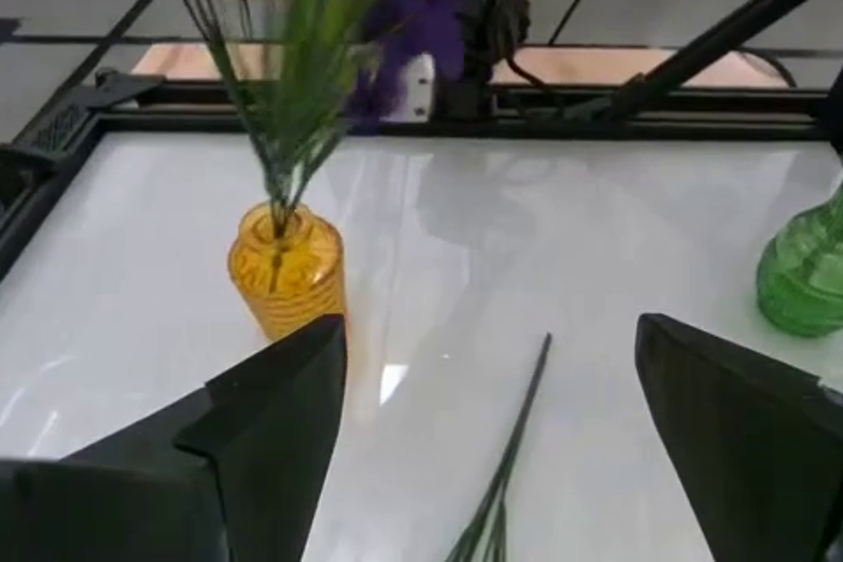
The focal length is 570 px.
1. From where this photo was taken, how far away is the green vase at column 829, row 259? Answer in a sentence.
It's about 35.5 centimeters away.
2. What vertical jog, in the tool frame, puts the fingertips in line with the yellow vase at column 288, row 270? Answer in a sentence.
Go 7.3 centimeters down.
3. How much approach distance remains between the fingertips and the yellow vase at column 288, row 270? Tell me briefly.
The yellow vase at column 288, row 270: 22.3 centimeters.
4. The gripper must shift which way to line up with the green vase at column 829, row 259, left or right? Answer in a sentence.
I'm going with right.
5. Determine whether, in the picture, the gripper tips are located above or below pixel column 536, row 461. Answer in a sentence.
The gripper tips appear above pixel column 536, row 461 in the picture.
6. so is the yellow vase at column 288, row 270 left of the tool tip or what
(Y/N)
Y
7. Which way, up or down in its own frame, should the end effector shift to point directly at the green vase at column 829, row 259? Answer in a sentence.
Go down.
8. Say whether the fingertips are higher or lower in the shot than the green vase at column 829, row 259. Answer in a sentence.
In the shot, the fingertips appear lower than the green vase at column 829, row 259.
